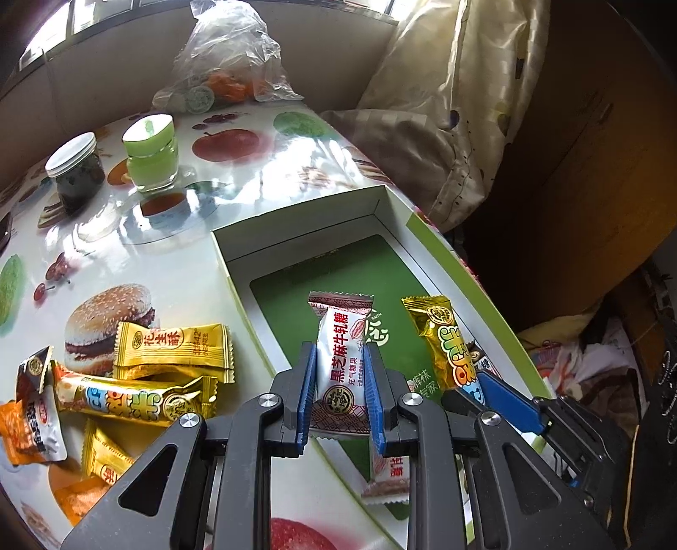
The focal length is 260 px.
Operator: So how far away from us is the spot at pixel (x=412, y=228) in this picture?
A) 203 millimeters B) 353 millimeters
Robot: A)
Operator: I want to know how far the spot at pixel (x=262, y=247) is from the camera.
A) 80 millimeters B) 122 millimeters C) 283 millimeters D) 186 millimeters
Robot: D)
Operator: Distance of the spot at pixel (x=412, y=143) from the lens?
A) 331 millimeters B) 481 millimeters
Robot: B)
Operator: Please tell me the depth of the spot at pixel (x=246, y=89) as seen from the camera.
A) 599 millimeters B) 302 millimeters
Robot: B)
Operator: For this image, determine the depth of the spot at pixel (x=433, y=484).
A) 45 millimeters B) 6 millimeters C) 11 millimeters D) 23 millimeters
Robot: A)
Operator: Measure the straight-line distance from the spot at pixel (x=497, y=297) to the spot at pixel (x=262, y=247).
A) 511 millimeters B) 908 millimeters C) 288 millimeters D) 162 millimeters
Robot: B)
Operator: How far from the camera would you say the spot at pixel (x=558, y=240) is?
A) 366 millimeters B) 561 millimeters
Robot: B)
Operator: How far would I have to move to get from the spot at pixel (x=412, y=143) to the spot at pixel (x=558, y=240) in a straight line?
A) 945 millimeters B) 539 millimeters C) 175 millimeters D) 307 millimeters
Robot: B)
